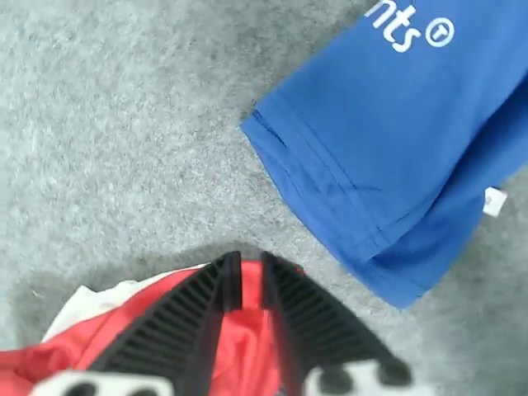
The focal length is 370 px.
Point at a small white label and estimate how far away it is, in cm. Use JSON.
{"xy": [496, 197], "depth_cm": 21.7}
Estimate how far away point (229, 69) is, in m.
0.235
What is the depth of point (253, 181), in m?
0.245
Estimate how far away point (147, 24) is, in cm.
24.1
